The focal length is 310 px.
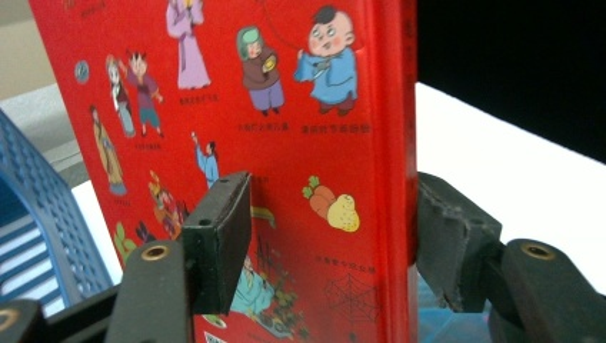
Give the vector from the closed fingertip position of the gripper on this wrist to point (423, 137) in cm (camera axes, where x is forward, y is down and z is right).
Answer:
(26.5, -4.9, 13.9)

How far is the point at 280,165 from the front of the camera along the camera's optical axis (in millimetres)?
99

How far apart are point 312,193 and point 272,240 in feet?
0.096

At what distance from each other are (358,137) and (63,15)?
17.2cm

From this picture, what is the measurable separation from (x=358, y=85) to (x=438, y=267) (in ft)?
0.162

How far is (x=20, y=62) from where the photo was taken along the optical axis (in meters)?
1.265

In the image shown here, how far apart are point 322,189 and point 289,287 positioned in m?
0.045

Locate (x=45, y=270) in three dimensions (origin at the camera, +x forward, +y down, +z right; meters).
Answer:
(0.270, 0.087, -0.226)

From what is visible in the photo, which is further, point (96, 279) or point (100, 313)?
point (96, 279)

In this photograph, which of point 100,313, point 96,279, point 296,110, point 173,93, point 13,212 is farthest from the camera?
point 13,212

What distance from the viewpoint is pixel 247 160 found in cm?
10.5

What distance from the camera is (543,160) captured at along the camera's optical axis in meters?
0.344

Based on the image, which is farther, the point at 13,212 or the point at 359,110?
the point at 13,212

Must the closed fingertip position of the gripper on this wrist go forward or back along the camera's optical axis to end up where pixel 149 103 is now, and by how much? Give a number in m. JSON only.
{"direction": "forward", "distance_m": 0.021}

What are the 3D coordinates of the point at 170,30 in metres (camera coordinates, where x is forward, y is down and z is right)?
(0.112, -0.052, -0.048)

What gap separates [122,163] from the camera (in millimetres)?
168

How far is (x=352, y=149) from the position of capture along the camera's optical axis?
8.3cm

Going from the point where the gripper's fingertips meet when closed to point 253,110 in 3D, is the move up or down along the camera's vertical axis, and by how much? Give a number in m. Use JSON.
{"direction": "up", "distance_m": 0.027}

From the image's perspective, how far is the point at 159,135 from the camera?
12.6 centimetres

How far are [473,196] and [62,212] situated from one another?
37.4 centimetres

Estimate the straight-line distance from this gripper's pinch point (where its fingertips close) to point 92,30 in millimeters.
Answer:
131

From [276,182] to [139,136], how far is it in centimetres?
8.1

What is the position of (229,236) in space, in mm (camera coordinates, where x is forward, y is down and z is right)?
(74, 15, -17)

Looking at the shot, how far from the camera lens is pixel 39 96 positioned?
5.959 feet

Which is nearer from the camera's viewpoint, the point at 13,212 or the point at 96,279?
the point at 96,279

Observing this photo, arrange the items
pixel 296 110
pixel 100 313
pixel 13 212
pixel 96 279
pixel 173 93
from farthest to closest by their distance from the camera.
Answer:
pixel 13 212
pixel 96 279
pixel 173 93
pixel 296 110
pixel 100 313

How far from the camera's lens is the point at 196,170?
0.112 m
